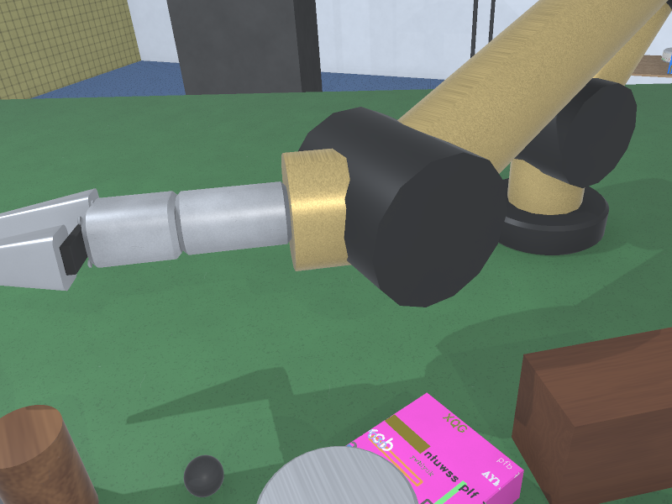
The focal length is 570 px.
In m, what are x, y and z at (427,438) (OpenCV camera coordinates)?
(0.059, 0.121, 0.366)

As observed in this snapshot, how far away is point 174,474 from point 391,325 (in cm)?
22.0

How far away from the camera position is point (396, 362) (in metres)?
0.469

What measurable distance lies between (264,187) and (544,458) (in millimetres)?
242

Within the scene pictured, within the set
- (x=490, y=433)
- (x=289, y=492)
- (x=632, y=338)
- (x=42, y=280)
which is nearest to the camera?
(x=289, y=492)

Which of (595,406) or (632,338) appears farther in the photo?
(632,338)

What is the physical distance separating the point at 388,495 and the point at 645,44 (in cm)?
50.4

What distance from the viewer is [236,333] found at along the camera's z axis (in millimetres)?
515

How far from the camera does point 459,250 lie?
13.92 inches

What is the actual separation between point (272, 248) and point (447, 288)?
31.2 cm

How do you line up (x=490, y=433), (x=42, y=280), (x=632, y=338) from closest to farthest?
(x=42, y=280) → (x=632, y=338) → (x=490, y=433)

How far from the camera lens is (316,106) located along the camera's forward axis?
1.080 meters

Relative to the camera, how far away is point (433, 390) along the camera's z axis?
44.0 cm

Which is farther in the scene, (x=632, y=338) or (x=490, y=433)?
(x=490, y=433)

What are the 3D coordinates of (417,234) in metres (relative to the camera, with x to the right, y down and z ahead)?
(0.048, -0.010, 0.329)

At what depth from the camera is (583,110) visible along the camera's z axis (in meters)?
0.509

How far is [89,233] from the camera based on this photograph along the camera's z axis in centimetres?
33.2

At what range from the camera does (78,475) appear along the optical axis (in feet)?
1.140

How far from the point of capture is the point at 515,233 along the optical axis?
0.590 m

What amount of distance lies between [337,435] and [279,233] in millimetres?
158

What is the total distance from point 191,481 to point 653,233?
53.3 cm

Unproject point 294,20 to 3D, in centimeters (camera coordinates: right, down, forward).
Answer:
(-9.9, -55.3, 135.3)

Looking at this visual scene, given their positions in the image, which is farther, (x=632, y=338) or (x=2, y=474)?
(x=632, y=338)
